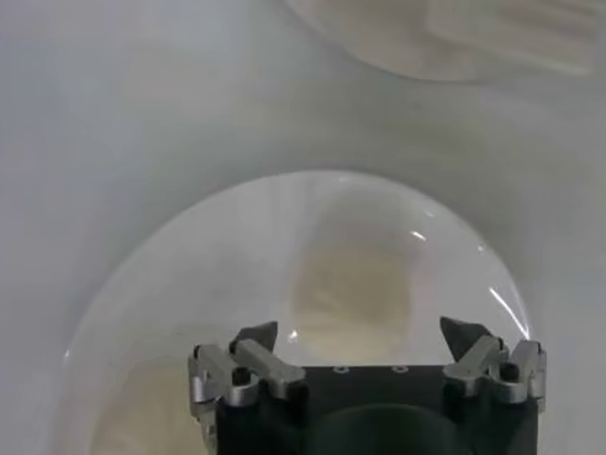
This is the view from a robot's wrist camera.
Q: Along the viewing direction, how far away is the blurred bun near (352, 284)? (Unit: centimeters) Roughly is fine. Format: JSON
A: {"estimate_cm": 27}
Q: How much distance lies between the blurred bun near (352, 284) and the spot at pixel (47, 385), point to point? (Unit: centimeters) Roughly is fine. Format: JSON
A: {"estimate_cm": 19}
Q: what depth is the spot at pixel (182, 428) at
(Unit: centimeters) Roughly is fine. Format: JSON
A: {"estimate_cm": 26}
